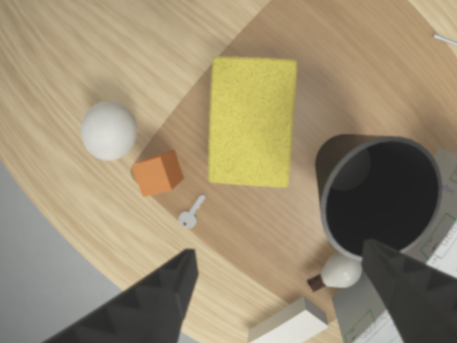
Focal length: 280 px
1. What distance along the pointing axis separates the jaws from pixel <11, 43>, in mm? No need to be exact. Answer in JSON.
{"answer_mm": 177}
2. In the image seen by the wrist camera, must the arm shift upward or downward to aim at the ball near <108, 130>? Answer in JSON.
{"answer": "up"}
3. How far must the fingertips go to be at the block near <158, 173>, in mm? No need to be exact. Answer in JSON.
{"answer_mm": 160}
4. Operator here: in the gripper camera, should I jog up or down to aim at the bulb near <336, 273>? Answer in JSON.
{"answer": "down"}
